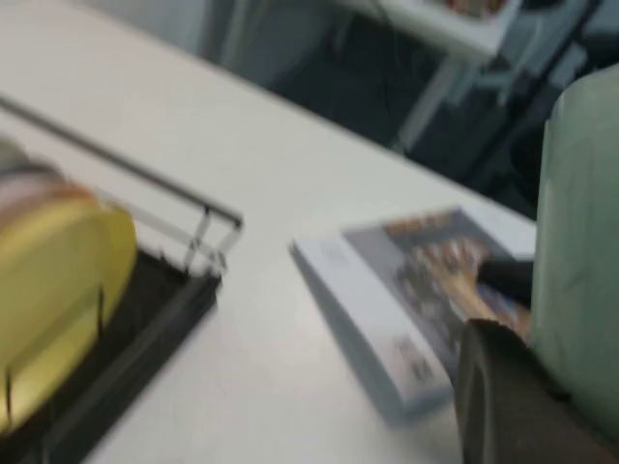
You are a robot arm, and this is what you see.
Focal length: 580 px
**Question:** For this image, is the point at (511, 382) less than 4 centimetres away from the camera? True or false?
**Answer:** false

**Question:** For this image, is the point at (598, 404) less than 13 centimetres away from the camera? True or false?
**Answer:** true

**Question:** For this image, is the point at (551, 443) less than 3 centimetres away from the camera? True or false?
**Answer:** false

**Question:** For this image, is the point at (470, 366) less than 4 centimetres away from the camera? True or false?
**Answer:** false

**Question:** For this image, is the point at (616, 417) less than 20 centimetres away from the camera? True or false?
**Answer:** true

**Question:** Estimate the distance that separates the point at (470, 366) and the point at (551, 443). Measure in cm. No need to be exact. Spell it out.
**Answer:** three centimetres

